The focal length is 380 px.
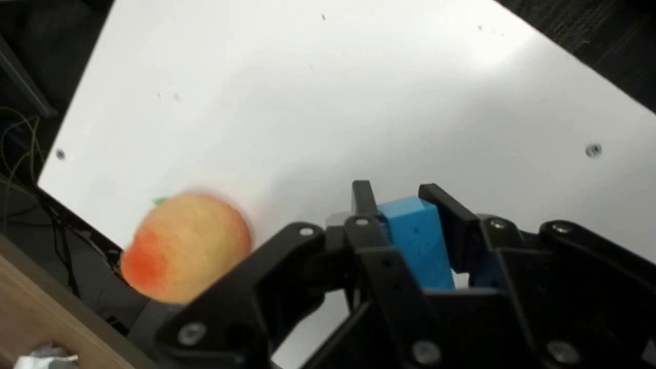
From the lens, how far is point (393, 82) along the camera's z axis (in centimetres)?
23.4

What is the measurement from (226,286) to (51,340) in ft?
1.705

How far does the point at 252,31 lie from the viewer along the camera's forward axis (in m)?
0.245

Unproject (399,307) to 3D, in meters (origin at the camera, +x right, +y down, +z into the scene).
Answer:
(0.015, 0.026, 0.079)

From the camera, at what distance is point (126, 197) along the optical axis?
0.296 metres

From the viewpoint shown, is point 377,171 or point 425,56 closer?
point 425,56

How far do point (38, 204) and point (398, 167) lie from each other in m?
1.531

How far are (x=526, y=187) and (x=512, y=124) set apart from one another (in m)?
0.040

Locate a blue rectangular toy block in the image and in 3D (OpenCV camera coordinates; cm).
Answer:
(419, 246), at (3.4, 2.3, 14.2)

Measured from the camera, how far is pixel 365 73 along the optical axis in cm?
23.6

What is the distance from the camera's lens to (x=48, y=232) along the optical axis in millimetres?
1301

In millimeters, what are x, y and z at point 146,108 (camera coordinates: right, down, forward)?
(-133, -57, 275)

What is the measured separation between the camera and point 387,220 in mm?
141

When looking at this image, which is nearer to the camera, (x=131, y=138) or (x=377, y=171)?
(x=377, y=171)

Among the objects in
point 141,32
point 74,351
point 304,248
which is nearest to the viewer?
point 304,248

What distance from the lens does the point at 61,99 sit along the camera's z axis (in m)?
1.266

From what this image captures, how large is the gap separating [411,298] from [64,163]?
12.61 inches

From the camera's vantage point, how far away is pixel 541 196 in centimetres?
23.0

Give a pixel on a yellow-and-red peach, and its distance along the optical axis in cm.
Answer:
(187, 249), 21.8 cm

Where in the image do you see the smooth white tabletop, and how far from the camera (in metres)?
(390, 91), 0.236 metres
